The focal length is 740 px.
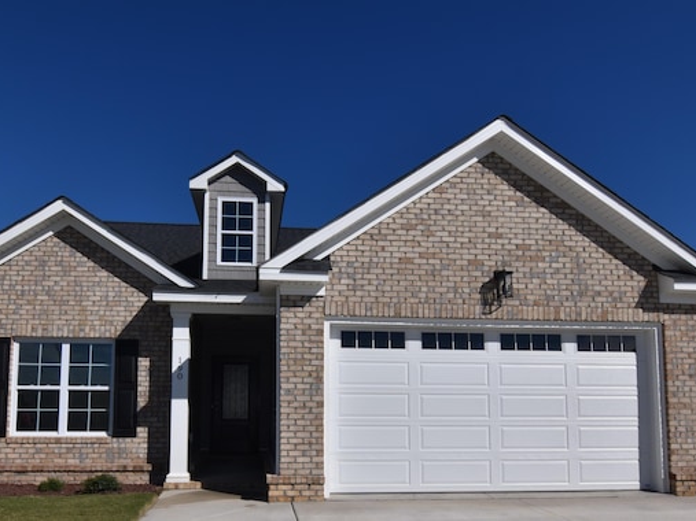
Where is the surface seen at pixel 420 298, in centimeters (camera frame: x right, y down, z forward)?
(115, 60, 1176)

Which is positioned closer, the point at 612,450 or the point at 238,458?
the point at 612,450

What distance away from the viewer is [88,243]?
43.1 feet

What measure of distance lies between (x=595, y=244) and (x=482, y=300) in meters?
2.22

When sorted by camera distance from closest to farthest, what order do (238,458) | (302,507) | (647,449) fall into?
(302,507), (647,449), (238,458)

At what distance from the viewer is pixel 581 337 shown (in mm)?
12343

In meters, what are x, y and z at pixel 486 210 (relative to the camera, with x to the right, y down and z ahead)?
(2.28, -0.82, 12.24)

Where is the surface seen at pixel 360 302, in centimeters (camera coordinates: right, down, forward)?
(19, 66, 1159)

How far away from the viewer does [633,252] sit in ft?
40.9

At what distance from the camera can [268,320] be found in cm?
1617

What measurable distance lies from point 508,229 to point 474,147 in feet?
4.79

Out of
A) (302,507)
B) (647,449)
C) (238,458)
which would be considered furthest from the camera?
(238,458)

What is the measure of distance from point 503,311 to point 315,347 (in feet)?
10.1

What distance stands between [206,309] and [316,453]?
336cm

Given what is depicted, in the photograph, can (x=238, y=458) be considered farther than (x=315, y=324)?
Yes

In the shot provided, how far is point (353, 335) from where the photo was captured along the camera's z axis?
11792mm

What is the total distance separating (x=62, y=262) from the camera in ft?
42.8

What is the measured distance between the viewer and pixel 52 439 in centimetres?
1250

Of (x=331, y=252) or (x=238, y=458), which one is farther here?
(x=238, y=458)

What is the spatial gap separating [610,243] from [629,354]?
1.88 m

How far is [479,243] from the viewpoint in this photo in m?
12.1

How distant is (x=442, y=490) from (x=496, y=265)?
3662 mm

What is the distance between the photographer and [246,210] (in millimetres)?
14717
